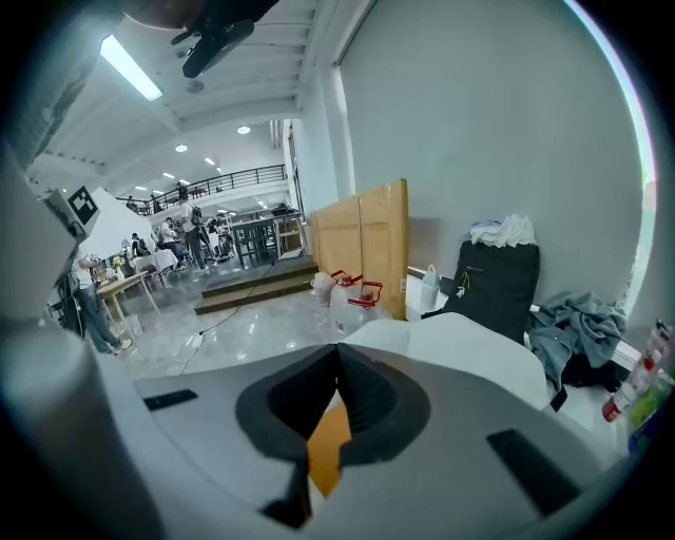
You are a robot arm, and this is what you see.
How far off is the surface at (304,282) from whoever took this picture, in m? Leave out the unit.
2.106
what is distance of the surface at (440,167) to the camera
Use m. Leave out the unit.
0.617
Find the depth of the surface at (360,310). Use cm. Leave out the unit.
71.3
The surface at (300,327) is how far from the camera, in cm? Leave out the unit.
135.6
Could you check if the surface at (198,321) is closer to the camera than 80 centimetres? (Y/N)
N
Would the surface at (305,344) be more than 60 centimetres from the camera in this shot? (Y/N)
Y
